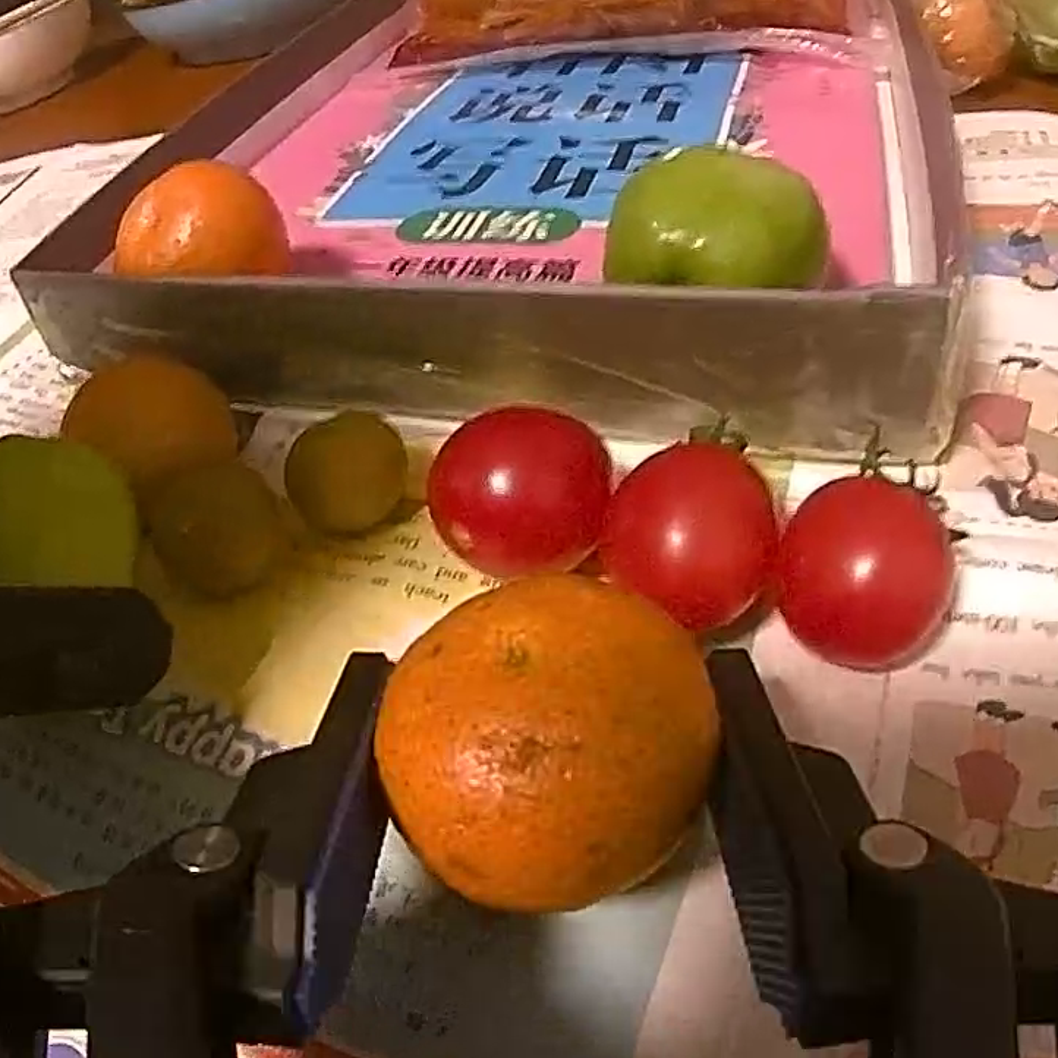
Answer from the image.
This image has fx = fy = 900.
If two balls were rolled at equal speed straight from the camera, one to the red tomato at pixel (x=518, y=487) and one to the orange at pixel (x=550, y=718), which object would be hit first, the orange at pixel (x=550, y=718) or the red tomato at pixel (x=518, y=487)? the orange
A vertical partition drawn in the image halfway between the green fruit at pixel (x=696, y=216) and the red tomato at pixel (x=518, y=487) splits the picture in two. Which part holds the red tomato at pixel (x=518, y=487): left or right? left
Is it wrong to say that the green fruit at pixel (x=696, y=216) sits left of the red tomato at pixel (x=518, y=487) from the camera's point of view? yes
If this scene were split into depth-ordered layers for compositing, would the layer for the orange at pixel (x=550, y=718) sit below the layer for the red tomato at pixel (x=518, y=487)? no
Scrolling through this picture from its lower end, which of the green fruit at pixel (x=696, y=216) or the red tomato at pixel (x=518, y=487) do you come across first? the red tomato
